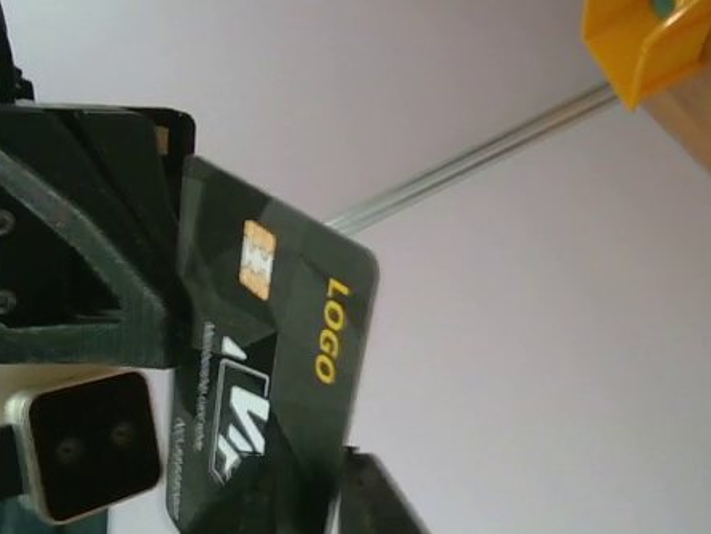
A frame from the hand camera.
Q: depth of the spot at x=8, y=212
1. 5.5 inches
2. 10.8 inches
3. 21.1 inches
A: 1
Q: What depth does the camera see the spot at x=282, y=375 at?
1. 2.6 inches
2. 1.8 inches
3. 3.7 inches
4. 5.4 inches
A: 3
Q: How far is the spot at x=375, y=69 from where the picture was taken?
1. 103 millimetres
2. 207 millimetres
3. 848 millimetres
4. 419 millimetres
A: 3
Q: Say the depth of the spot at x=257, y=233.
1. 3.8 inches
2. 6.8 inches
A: 1
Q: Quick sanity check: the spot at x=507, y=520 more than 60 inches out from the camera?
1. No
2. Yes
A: 1
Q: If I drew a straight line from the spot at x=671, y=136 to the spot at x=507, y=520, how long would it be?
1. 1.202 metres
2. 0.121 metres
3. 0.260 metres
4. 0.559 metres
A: 4
